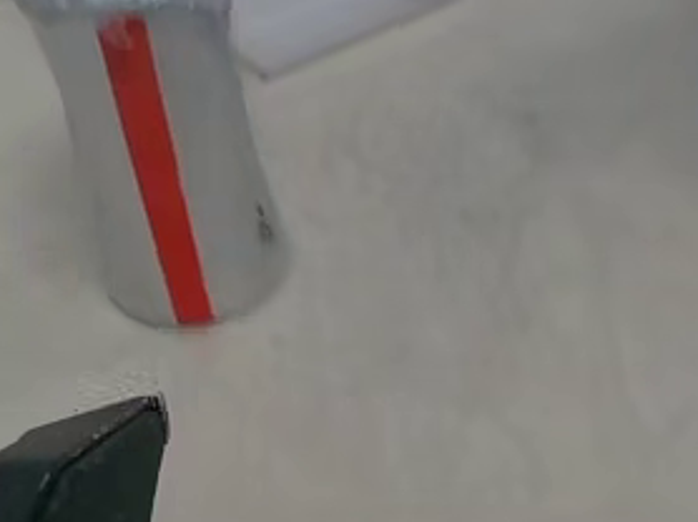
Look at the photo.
The range from the camera to the spot at pixel 171,377 is 25 cm.
The z-distance from the camera to the spot at pixel 237,483 is 23 cm.
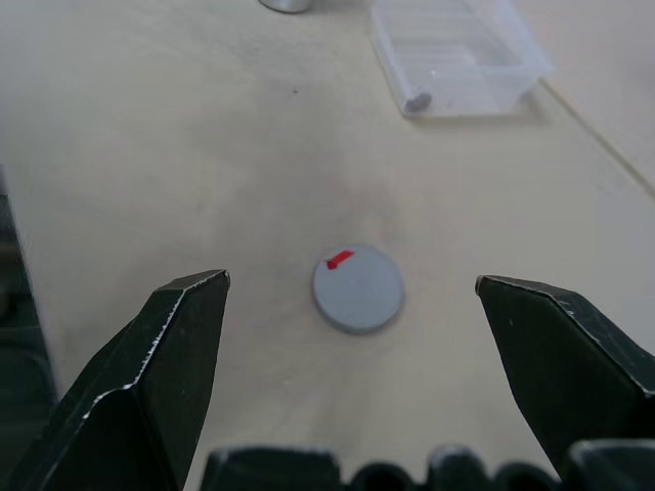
The range from the camera to the spot at pixel 274,399 is 19 cm.
The z-distance from the camera to the spot at pixel 387,181 is 27 cm.
